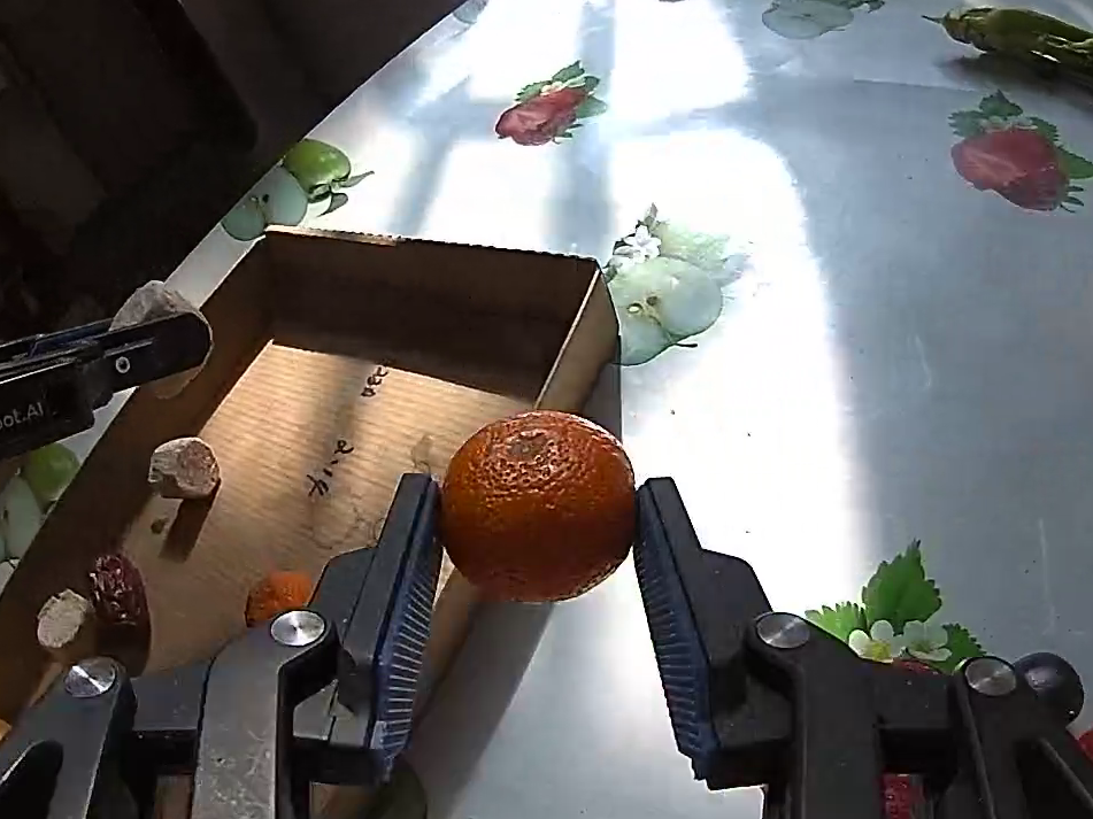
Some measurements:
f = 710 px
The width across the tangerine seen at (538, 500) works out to 32 millimetres.
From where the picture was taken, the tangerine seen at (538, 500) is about 108 millimetres away.
